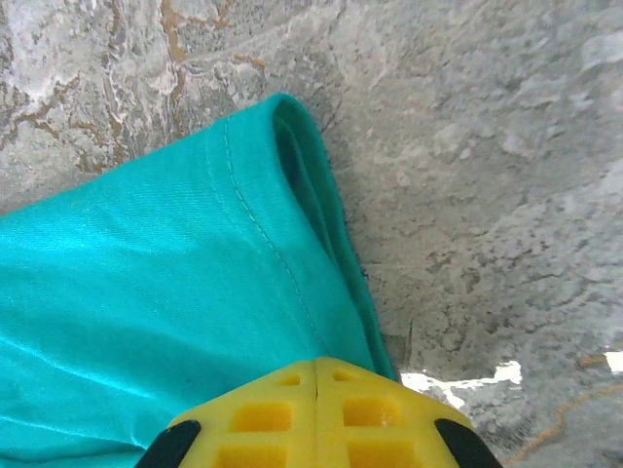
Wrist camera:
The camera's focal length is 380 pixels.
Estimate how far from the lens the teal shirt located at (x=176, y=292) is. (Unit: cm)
~11.1 centimeters.

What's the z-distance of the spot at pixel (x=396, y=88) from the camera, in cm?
~7.7 centimeters.

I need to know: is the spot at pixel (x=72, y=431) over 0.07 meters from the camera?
Yes.

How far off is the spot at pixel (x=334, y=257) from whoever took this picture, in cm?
~8.9 centimeters.

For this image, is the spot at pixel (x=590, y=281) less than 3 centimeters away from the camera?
No.

